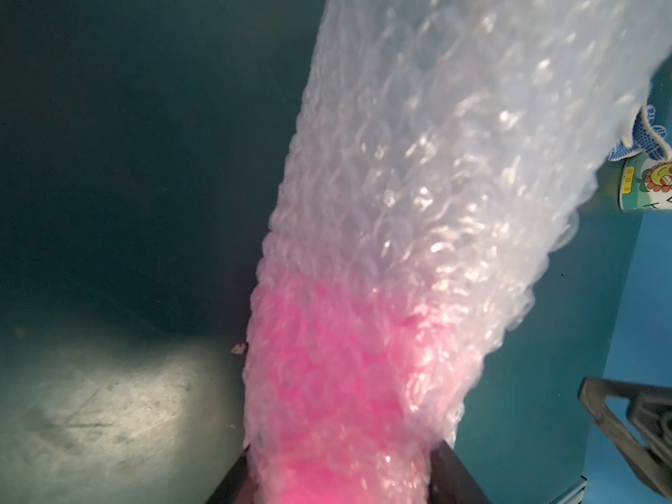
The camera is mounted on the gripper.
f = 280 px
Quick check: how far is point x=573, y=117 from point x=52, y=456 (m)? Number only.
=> 0.188
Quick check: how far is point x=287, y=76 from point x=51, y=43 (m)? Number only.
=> 0.078
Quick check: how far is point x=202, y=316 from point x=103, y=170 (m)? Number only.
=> 0.063
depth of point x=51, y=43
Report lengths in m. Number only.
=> 0.094
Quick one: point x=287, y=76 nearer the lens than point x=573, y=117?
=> no
